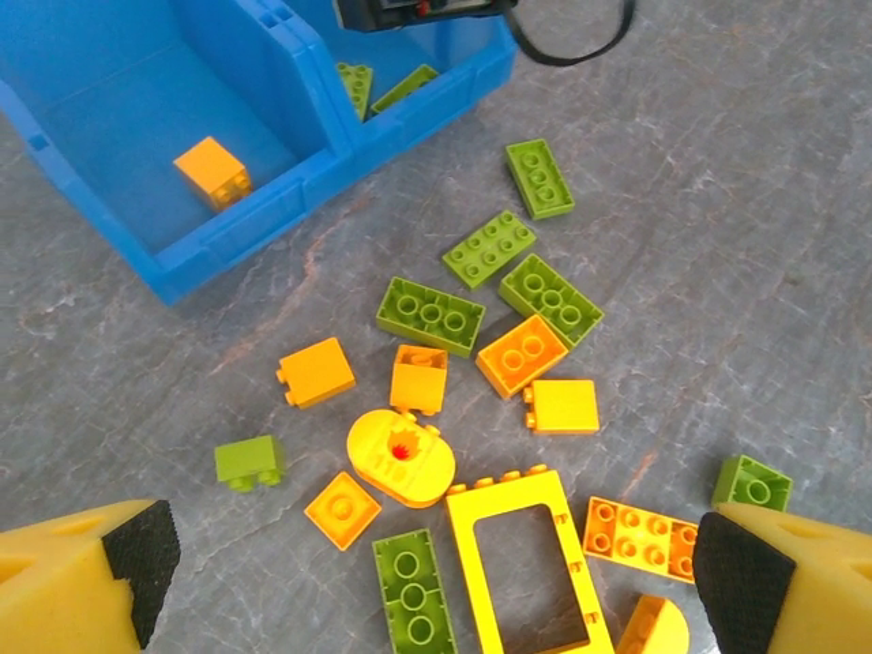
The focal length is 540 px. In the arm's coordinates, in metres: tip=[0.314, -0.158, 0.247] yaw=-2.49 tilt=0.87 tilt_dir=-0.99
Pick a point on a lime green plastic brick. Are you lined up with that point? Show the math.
Lime green plastic brick: pixel (416, 609)
Spot straight below the gripper: (409, 552)
Error right in the picture: about 0.004 m
Error up in the picture: about -0.028 m
Picture right, in the arm's axes = (cos(yaw), sin(yaw)) = (cos(-2.49), sin(-2.49)) = (-0.795, -0.606)
Picture up, in the arm's axes = (-sin(yaw), cos(yaw)) = (0.606, -0.795)
Move = error right * picture right + error up * picture up = 0.004 * (-0.795, -0.606) + (-0.028) * (0.606, -0.795) = (-0.020, 0.020) m
New position = tip + move = (0.314, -0.158) + (-0.020, 0.020) = (0.294, -0.138) m
Length of the move = sqrt((-0.020)^2 + 0.020^2) = 0.028 m
Lined up (within 0.02 m)? 0.028 >= 0.02, so no
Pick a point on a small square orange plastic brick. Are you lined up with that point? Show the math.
Small square orange plastic brick: pixel (344, 510)
Spot straight below the gripper: (409, 552)
Error right in the picture: about -0.038 m
Error up in the picture: about 0.023 m
Picture right, in the arm's axes = (cos(yaw), sin(yaw)) = (cos(-2.49), sin(-2.49)) = (-0.795, -0.606)
Picture up, in the arm's axes = (-sin(yaw), cos(yaw)) = (0.606, -0.795)
Move = error right * picture right + error up * picture up = -0.038 * (-0.795, -0.606) + 0.023 * (0.606, -0.795) = (0.044, 0.005) m
New position = tip + move = (0.314, -0.158) + (0.044, 0.005) = (0.358, -0.153) m
Length of the move = sqrt(0.044^2 + 0.005^2) = 0.044 m
Lined up (within 0.02 m)? 0.044 >= 0.02, so no
